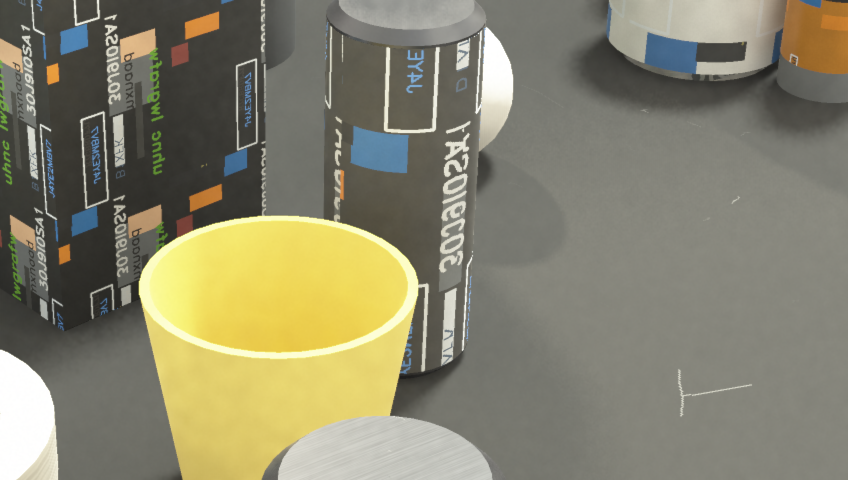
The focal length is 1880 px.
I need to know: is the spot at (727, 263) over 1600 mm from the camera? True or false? false
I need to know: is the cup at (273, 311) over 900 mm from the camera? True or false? false
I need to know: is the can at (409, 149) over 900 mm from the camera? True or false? false
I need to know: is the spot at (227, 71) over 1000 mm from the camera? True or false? false
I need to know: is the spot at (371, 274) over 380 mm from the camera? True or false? true
